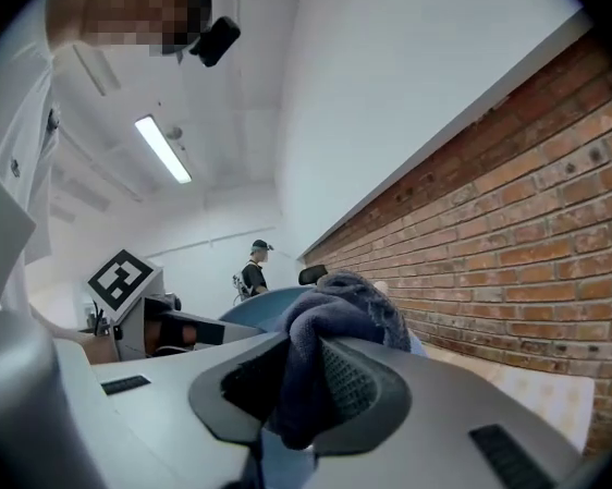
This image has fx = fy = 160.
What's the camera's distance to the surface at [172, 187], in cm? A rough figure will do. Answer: 290 cm
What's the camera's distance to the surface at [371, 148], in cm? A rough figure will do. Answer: 65 cm
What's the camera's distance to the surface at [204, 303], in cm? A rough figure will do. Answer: 269 cm
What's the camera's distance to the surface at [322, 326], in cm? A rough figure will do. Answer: 9 cm
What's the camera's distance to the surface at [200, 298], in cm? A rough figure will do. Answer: 269 cm
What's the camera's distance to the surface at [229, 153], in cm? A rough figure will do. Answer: 243 cm
